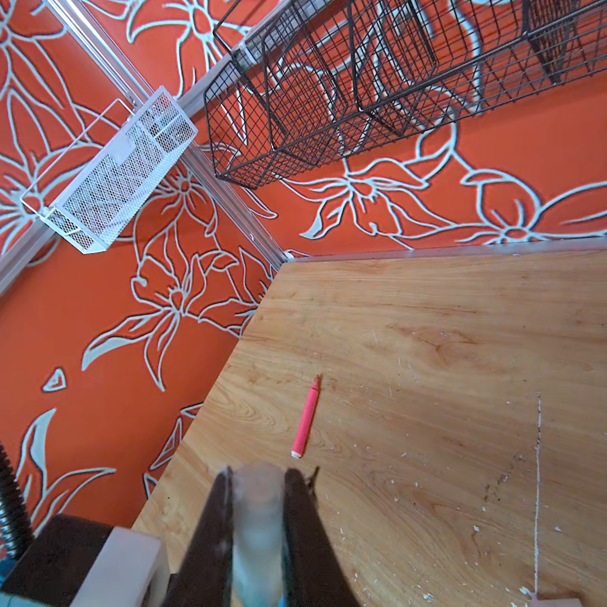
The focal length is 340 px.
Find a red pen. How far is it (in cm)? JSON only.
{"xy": [306, 418], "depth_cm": 52.0}
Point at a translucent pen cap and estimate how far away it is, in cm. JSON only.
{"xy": [258, 525], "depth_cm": 8.4}
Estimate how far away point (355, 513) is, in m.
0.40
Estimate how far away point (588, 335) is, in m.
0.36
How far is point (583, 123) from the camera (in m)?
0.35
